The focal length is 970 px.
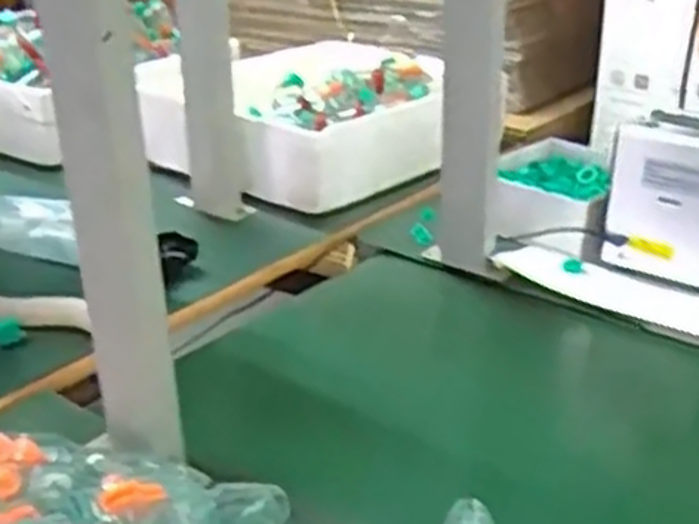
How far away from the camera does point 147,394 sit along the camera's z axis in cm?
64.5

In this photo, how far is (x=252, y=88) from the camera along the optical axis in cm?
126.0

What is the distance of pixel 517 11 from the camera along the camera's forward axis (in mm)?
1866

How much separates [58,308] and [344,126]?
0.390 meters

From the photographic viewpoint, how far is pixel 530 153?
1144 mm

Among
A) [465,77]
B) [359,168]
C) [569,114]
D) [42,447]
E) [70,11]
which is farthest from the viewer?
[569,114]

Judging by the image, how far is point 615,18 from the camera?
73.12 inches

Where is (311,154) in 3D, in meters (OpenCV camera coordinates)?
(-0.041, -0.117, 1.060)

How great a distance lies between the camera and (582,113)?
1900 millimetres

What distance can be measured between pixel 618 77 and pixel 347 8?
0.574 metres

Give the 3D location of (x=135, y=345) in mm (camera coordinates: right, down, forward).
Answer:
(-138, 54, 630)

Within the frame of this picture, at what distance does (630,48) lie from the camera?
6.107 ft

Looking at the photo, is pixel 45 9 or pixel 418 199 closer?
pixel 45 9

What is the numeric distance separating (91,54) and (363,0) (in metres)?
1.585

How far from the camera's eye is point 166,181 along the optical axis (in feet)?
3.881

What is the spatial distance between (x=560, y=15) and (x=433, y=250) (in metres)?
1.051

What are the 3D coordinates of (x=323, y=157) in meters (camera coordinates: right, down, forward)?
(-0.028, -0.114, 1.068)

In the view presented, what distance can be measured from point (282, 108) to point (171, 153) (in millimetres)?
155

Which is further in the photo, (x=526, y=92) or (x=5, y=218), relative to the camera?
(x=526, y=92)

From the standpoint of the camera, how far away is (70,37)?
0.525m

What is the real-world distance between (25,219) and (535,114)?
1.099 metres

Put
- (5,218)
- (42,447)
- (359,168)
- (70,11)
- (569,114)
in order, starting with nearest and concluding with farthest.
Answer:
(70,11)
(42,447)
(5,218)
(359,168)
(569,114)
